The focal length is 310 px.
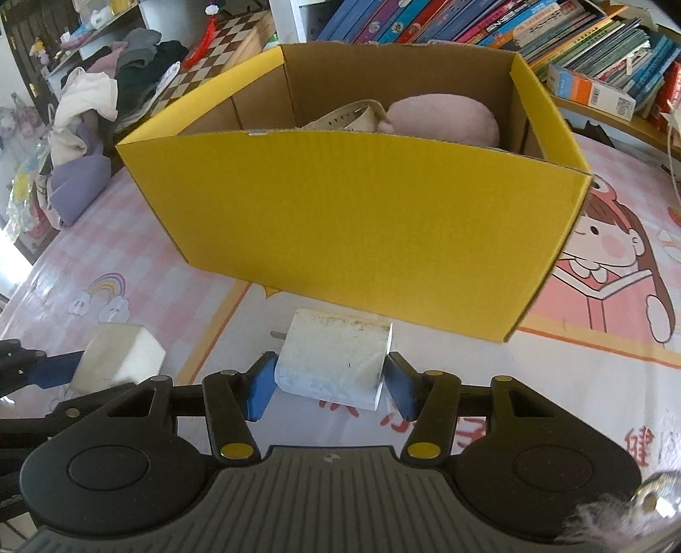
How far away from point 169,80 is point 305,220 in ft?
1.64

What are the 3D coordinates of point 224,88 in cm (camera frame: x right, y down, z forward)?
(-8.5, -15.9, 21.4)

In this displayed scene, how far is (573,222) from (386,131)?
19.3cm

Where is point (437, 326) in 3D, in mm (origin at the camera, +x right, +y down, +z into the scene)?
(62, 25, 175)

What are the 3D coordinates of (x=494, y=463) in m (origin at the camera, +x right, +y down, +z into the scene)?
(0.032, 0.035, 0.048)

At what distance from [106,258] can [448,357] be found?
1.073 feet

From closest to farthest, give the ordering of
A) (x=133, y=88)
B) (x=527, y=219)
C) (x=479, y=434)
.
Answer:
1. (x=527, y=219)
2. (x=479, y=434)
3. (x=133, y=88)

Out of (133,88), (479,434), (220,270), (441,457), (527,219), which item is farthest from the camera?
(133,88)

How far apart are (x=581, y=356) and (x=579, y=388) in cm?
2.2

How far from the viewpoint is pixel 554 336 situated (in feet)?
0.53

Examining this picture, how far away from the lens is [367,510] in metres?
0.04

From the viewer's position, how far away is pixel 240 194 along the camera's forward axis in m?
0.14

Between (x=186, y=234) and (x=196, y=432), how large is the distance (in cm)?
12.9

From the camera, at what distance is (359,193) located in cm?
11.9

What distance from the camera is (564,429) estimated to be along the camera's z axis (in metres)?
0.05

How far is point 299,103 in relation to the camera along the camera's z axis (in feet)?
1.02

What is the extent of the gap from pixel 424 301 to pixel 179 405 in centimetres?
12.5

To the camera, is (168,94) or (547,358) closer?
(547,358)

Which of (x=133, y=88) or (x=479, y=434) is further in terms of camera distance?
(x=133, y=88)

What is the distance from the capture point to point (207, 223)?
17.8 centimetres

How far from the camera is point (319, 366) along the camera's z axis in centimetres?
13.1

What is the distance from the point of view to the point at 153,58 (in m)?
0.44

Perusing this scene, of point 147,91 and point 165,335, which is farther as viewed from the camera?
point 147,91
